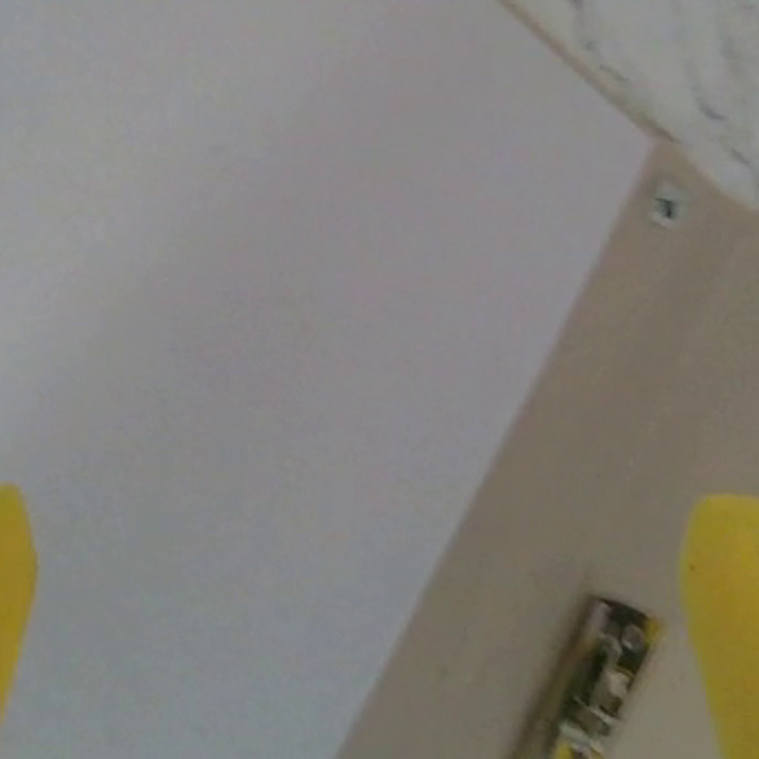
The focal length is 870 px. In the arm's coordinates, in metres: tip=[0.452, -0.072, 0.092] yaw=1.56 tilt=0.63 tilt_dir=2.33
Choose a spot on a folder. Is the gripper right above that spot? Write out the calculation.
Folder: at (751, 402)
Where the gripper would land: (167, 385)
Gap right in the picture ≈ 0.160 m
Gap up in the picture ≈ -0.020 m
Picture right, in the arm's axes = (cos(yaw), sin(yaw)) = (cos(1.56), sin(1.56)) = (0.011, 1.000)
Picture up, in the arm's axes = (-sin(yaw), cos(yaw)) = (-1.000, 0.011)
Move = gap right × picture right + gap up × picture up = 0.160 × (0.011, 1.000) + (-0.020) × (-1.000, 0.011) = (0.022, 0.160) m
Target = tip + move = (0.452, -0.072) + (0.022, 0.160) = (0.474, 0.088) m
Distance to move = √(0.022² + 0.160²) = 0.162 m
Lined up (within 0.02 m)? 0.162 ≥ 0.02, so no
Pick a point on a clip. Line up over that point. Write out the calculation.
Clip: at (592, 704)
Where the gripper would land: (167, 385)
Gap right in the picture ≈ 0.107 m
Gap up in the picture ≈ -0.093 m
Picture right, in the arm's axes = (cos(yaw), sin(yaw)) = (cos(1.56), sin(1.56)) = (0.011, 1.000)
Picture up, in the arm's axes = (-sin(yaw), cos(yaw)) = (-1.000, 0.011)
Move = gap right × picture right + gap up × picture up = 0.107 × (0.011, 1.000) + (-0.093) × (-1.000, 0.011) = (0.094, 0.106) m
Target = tip + move = (0.452, -0.072) + (0.094, 0.106) = (0.546, 0.034) m
Distance to move = √(0.094² + 0.106²) = 0.142 m
Lined up before moving (within 0.02 m)? 0.142 ≥ 0.02, so no
